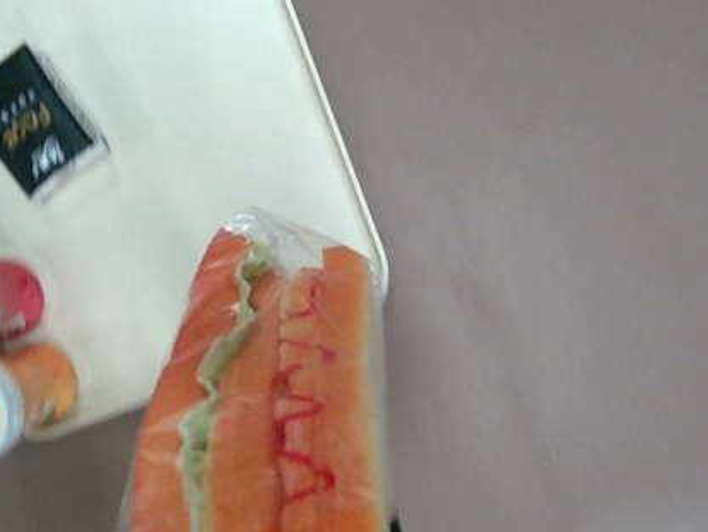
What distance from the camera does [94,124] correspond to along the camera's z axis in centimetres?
39.7

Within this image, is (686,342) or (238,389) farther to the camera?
(686,342)

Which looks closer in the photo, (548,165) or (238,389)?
(238,389)

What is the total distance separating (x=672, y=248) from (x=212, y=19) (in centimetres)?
30.0

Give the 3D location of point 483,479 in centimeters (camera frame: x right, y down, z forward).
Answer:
(7.9, 13.1, 40.0)

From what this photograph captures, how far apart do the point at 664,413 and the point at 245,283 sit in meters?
0.320

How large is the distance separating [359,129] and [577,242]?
0.143 m

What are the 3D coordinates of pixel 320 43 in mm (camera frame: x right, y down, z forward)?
(-20, -130, 393)

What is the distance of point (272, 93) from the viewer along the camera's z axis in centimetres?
39.3

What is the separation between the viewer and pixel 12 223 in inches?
15.84

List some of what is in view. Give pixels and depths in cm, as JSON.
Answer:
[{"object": "tray", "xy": [195, 115], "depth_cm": 39.5}, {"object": "sandwich", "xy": [264, 438], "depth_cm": 13.1}]

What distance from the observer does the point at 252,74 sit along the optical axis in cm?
39.2

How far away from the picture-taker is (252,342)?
0.153 meters

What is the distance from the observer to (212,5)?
0.392 metres

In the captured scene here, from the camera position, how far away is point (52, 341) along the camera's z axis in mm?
405

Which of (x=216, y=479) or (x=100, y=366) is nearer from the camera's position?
(x=216, y=479)

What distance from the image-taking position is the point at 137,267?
400mm

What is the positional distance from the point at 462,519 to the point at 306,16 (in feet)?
1.039
